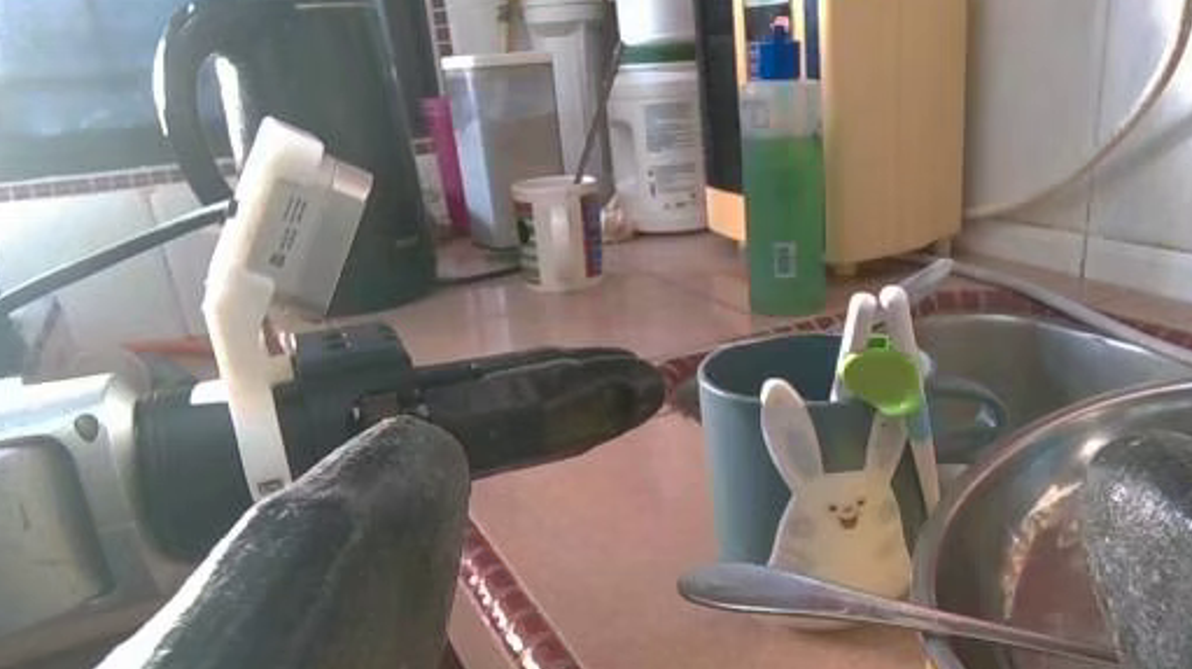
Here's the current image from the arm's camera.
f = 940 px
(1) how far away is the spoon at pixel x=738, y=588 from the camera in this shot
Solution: 9.4 inches
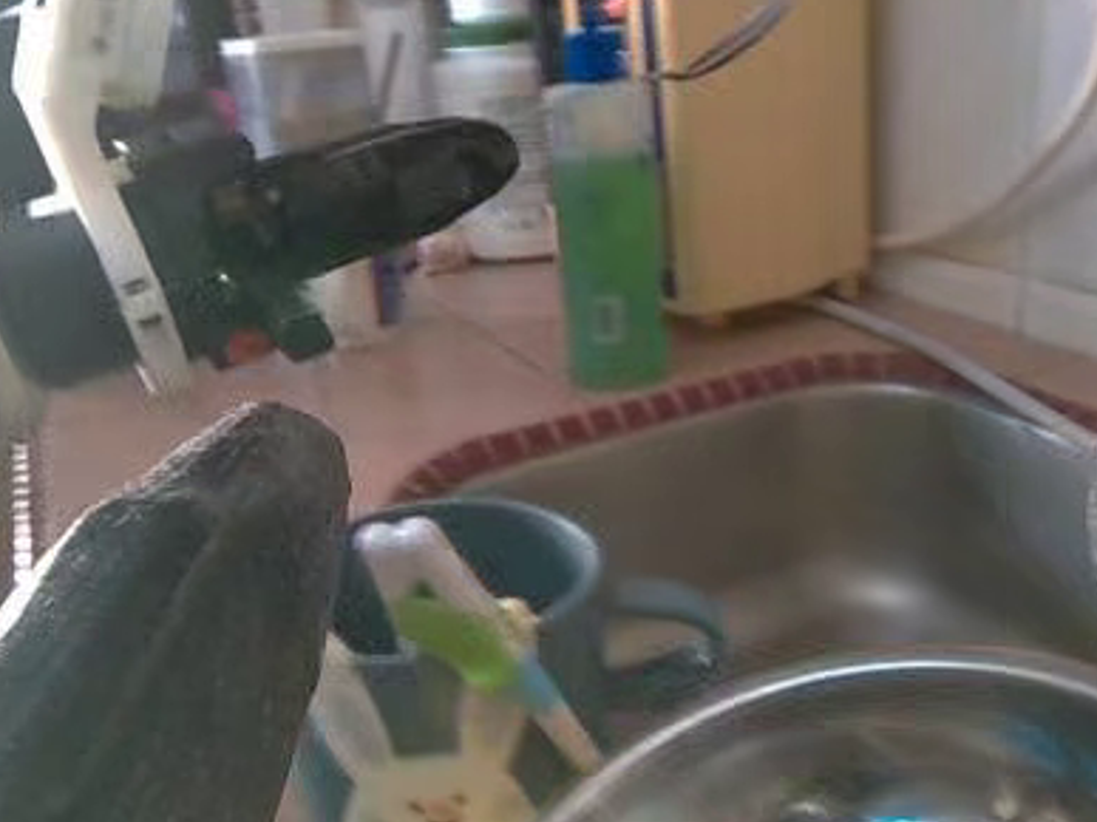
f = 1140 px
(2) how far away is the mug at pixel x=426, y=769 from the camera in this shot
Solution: 9.8 inches
